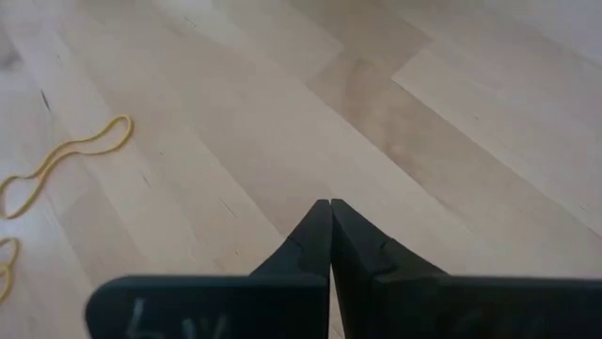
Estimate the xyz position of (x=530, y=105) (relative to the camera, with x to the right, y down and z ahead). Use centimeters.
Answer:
(15.4, -4.2, 20.2)

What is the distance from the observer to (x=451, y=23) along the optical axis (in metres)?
0.23

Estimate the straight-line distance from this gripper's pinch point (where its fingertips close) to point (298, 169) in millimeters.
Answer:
119

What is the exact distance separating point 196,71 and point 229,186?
11.9 centimetres

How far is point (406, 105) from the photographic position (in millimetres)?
222

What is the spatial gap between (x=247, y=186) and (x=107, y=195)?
0.13 meters

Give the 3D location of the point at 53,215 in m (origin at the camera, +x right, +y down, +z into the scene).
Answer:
(-0.218, 0.041, 0.266)

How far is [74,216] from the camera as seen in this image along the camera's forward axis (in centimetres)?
26.1

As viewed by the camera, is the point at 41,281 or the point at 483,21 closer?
the point at 483,21

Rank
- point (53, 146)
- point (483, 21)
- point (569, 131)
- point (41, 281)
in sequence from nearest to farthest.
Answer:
point (569, 131) → point (483, 21) → point (41, 281) → point (53, 146)

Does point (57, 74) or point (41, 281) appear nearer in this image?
point (41, 281)

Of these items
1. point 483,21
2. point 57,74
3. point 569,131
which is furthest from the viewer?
point 57,74

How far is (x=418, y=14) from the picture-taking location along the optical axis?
24.2 cm

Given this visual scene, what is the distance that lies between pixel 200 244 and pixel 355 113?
15.1cm

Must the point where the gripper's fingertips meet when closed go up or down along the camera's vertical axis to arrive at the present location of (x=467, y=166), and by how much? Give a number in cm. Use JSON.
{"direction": "up", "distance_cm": 2.0}

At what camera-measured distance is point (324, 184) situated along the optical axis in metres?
0.22

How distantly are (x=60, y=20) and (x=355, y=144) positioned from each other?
1.211 feet

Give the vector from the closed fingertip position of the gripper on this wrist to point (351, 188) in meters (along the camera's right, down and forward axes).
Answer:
(0.025, -0.005, 0.104)

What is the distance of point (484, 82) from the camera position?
21.4 cm

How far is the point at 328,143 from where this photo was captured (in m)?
0.23

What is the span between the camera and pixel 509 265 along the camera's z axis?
0.585 ft

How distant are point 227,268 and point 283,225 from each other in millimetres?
51

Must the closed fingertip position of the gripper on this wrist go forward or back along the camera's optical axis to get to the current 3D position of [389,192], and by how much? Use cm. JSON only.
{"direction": "forward", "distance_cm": 9.8}

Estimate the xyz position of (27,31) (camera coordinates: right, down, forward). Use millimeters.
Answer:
(-317, -159, 353)

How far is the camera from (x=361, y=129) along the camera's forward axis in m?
0.23

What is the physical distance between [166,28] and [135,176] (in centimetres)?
15.3

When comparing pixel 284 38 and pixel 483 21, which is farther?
pixel 284 38
